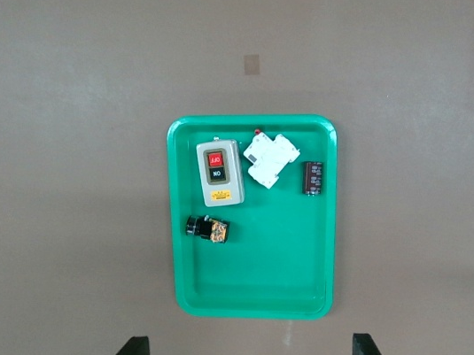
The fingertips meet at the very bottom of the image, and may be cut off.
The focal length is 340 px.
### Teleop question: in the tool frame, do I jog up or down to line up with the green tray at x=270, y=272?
You'd move down.

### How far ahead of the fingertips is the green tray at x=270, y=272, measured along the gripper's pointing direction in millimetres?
About 421 millimetres along the axis.

